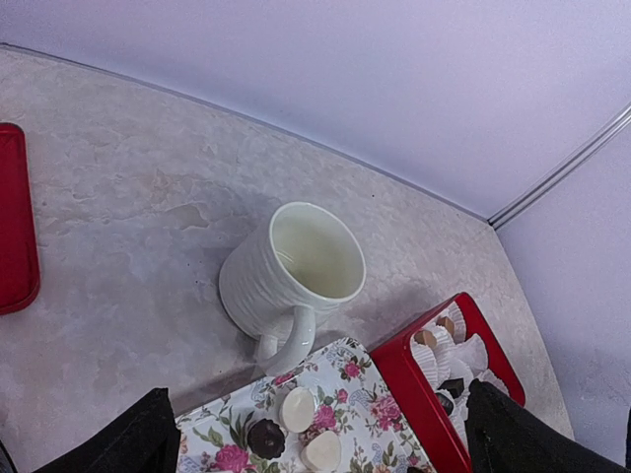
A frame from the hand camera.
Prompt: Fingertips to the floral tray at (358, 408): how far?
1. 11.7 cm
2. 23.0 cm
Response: 2.

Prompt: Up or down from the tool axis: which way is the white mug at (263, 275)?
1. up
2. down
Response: 2.

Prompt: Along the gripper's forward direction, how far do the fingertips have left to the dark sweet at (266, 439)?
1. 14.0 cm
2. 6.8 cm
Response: 2.

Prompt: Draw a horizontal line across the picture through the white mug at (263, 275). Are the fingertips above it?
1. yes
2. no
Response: 2.

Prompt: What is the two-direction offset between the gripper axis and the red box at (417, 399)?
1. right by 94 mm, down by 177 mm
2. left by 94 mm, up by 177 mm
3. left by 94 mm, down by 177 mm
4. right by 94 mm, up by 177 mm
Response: 1.

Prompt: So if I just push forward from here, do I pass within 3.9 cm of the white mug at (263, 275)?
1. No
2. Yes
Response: 1.

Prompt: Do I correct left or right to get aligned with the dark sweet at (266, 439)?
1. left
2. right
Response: 1.

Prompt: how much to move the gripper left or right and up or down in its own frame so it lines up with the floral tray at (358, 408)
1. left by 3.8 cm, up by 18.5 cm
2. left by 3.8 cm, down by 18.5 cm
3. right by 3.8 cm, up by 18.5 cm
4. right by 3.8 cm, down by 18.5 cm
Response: 4.

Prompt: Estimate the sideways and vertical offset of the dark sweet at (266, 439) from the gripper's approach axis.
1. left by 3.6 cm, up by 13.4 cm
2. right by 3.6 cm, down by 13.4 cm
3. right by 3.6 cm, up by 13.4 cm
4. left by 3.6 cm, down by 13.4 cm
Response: 4.

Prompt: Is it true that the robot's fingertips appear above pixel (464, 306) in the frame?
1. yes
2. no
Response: 2.

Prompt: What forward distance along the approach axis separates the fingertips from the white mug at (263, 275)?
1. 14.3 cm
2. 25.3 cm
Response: 1.

